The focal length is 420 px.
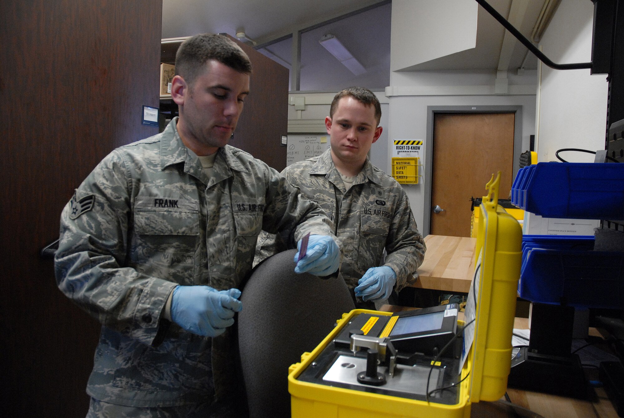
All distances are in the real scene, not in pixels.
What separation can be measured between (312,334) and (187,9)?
4.59 m

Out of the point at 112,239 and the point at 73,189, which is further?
the point at 73,189

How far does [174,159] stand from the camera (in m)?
1.00

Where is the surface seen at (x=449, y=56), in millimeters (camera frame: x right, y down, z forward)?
(1250, -1391, 3787)

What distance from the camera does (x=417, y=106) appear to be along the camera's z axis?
4.35 meters

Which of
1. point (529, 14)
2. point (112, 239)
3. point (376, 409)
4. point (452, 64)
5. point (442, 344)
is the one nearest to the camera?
point (376, 409)

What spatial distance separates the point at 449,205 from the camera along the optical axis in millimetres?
4449

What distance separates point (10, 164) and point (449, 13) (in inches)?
141

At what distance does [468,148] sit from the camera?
444 centimetres

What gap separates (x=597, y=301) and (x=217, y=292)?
738mm

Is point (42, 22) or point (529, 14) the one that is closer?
point (42, 22)

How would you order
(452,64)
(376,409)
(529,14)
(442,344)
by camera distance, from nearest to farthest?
(376,409)
(442,344)
(529,14)
(452,64)

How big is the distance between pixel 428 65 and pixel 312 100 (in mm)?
1377

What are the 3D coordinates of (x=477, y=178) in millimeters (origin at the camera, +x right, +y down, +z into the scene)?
(1753, -321, 4418)

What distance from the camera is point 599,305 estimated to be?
79 centimetres

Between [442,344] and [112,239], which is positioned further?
[112,239]

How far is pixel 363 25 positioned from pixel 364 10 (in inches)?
12.6

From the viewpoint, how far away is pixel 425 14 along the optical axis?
4.01 meters

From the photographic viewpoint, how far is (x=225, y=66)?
100 centimetres

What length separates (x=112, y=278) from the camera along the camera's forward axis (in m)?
0.85

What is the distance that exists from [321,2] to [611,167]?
455cm

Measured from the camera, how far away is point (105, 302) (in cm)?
83

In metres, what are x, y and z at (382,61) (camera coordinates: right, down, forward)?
(0.99, -2.06, 5.82)
